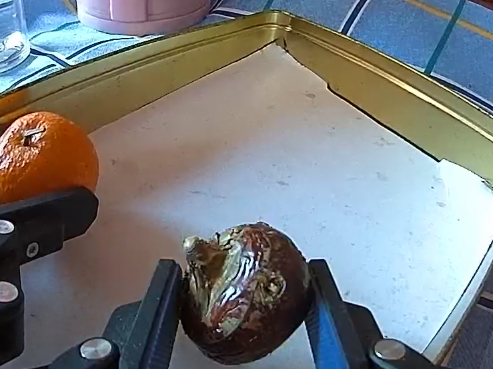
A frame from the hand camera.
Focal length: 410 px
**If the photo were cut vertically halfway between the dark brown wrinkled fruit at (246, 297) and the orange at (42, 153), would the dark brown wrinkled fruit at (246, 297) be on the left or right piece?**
right

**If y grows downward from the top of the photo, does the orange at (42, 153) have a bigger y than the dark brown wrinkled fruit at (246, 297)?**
no

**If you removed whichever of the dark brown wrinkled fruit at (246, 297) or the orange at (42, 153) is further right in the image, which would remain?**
the orange

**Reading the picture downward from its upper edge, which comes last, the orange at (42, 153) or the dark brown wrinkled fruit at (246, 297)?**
the dark brown wrinkled fruit

